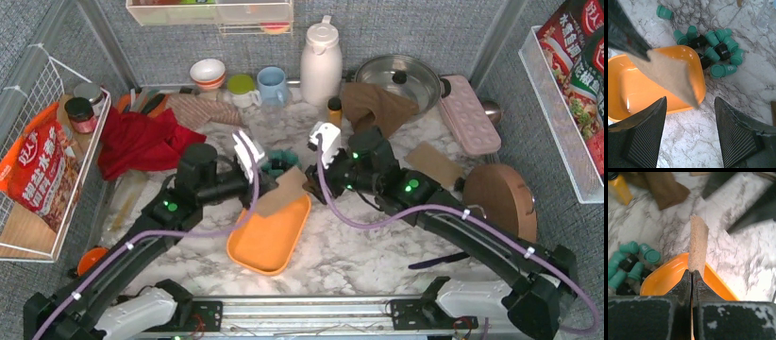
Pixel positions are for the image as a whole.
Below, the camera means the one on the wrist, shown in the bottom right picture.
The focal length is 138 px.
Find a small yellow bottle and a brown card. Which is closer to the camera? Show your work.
Small yellow bottle: pixel (618, 189), depth ≈ 38.5 cm
Brown card: pixel (697, 245), depth ≈ 14.0 cm
Comparison: 14.0 < 38.5
Closer: brown card
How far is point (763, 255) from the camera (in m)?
0.398
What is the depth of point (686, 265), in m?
0.367
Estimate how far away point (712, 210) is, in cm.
44.7
